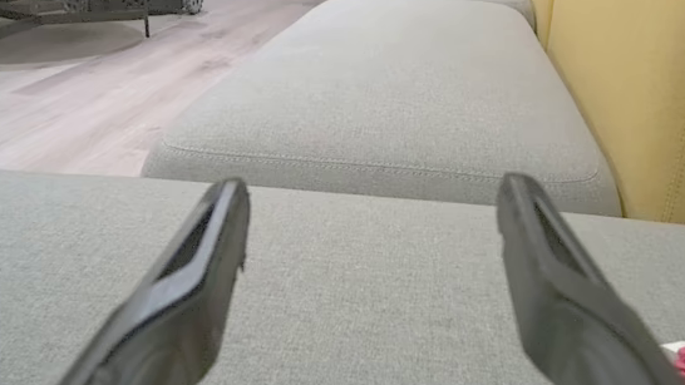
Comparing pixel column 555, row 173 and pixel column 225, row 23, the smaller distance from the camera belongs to pixel column 555, row 173.
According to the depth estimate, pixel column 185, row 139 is 74.1 cm from the camera.
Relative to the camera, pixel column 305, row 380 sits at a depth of 32.8 cm.
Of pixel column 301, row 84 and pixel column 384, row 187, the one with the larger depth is pixel column 301, row 84.
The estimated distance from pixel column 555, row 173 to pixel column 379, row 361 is 41.4 cm.
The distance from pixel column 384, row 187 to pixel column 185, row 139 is 24.2 cm.
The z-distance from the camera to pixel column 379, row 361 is 33.9 cm.
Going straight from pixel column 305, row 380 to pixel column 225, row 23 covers 279.5 cm.
